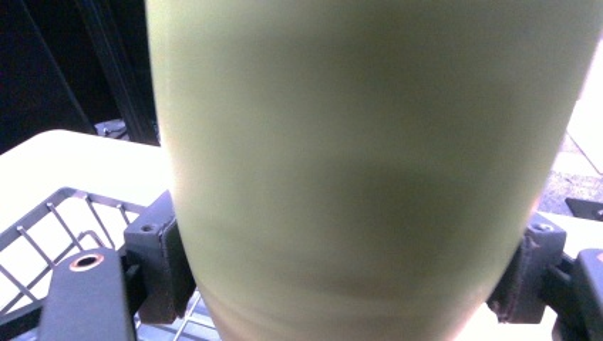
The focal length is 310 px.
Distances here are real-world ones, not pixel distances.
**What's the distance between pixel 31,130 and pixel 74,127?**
That's roughly 5.7 inches.

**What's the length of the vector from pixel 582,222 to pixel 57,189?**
Straight line: 18.3 inches.

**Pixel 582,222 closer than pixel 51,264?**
Nope.

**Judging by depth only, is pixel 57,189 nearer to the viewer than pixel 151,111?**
Yep.

